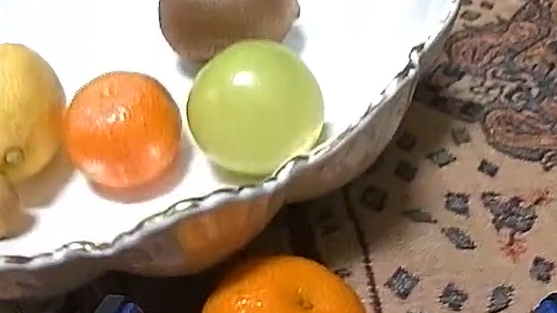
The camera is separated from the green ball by 18.2 cm.
